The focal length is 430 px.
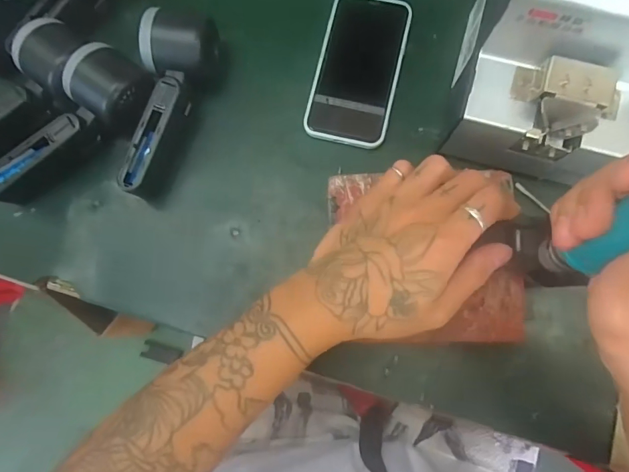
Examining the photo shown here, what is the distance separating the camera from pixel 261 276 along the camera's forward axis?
14.93 inches

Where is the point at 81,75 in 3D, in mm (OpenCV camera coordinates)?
(-192, -133, 352)

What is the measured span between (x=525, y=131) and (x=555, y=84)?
0.035m

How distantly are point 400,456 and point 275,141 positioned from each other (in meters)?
0.363

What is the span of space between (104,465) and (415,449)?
35.1 cm

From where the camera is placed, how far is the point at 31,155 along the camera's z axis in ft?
1.212

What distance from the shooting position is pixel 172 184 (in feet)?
1.281

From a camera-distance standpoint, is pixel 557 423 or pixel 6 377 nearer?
pixel 557 423

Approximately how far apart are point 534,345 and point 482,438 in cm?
19.0

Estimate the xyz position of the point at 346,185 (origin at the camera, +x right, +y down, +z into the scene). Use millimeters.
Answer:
(26, -40, 343)

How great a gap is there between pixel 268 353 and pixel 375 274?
0.085 m

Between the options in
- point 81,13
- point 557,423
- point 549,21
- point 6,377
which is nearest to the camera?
point 549,21

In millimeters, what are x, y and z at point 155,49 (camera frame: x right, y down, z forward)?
(-134, -158, 360)

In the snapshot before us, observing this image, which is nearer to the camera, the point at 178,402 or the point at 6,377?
the point at 178,402

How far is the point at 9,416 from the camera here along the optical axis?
1.155 meters

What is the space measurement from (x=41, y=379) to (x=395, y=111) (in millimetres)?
1232

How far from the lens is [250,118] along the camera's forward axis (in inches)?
15.49

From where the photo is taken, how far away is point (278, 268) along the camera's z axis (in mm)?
379

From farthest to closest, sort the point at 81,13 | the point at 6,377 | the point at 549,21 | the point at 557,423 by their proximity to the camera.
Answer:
the point at 6,377, the point at 81,13, the point at 557,423, the point at 549,21

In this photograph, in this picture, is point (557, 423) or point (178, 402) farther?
point (557, 423)

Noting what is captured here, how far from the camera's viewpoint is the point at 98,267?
37.6cm

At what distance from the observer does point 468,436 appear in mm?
501

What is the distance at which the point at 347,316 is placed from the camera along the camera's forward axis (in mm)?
285
